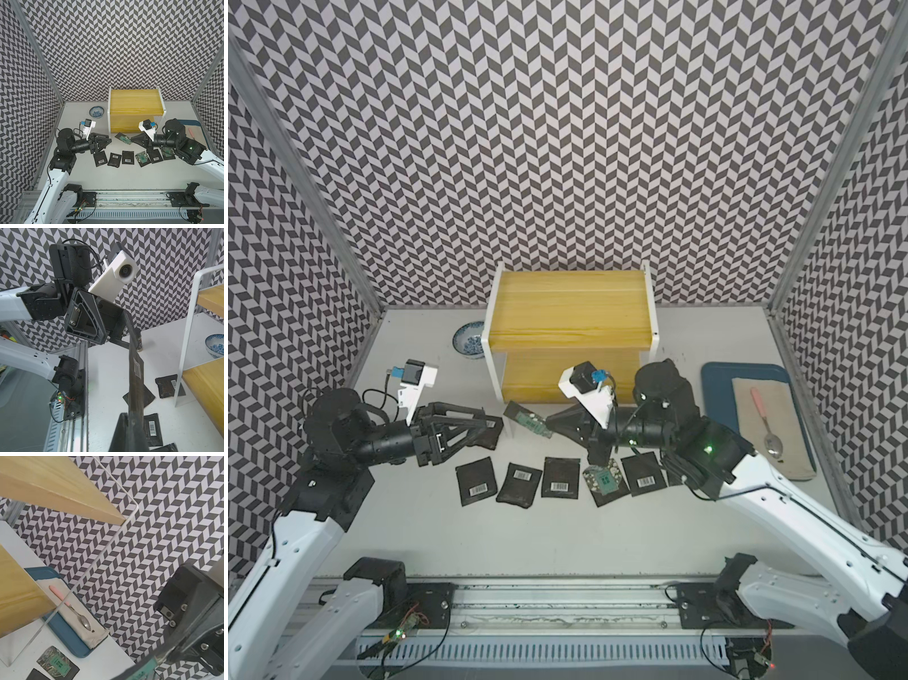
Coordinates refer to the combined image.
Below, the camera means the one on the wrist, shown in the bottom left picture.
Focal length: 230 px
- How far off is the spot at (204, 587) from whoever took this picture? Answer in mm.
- 216 mm
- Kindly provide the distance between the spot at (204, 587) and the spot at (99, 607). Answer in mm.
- 681 mm
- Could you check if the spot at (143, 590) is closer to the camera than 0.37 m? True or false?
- false
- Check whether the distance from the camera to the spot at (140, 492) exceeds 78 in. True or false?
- false
